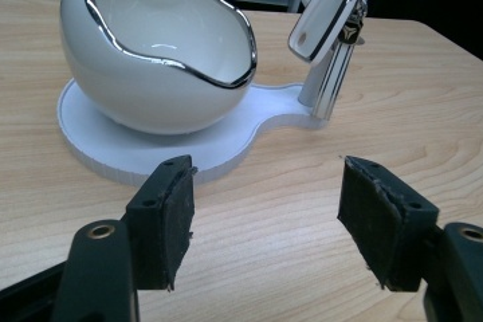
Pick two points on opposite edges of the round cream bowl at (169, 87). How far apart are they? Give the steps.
Real span ≈ 12.3 cm
Opposite edges: (70, 67), (255, 67)
Span in pixels = 255 − 70 = 185 px
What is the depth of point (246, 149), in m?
0.243
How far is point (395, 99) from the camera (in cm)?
36.9
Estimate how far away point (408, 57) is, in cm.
47.6
